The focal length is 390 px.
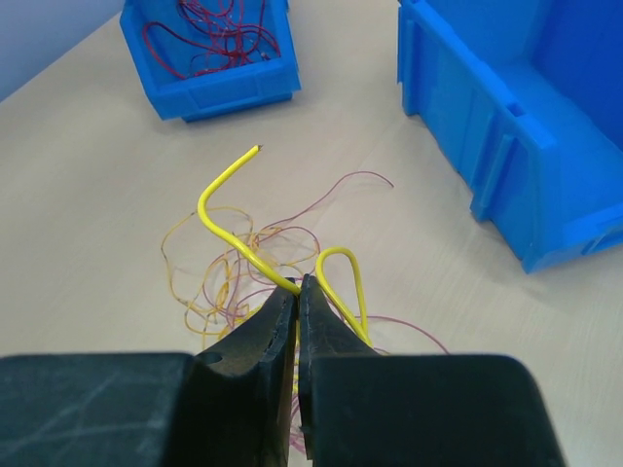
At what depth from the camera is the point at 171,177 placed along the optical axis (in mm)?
392

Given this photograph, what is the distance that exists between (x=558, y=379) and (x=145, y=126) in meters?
0.457

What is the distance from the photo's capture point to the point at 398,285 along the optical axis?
293 mm

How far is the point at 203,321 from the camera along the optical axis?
0.304 metres

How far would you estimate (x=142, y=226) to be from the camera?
365 mm

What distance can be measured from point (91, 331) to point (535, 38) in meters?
0.481

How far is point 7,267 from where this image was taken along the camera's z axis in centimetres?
36.7

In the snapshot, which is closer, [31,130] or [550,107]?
[550,107]

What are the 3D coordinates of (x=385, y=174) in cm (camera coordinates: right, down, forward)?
(6.6, -5.6, 34.9)

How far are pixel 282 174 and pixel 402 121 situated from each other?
0.130 m

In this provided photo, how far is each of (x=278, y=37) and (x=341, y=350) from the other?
348 mm

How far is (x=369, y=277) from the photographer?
300 millimetres

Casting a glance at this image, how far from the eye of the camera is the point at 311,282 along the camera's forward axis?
137 mm

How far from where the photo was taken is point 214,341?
29.4 cm

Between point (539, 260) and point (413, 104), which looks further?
point (413, 104)

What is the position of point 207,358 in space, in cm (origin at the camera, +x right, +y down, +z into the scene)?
(-2.0, 2.3, 7.3)

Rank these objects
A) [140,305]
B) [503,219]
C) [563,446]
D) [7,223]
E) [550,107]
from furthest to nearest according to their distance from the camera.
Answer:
[7,223] > [550,107] > [140,305] > [503,219] > [563,446]

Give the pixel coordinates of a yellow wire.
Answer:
[201, 204]
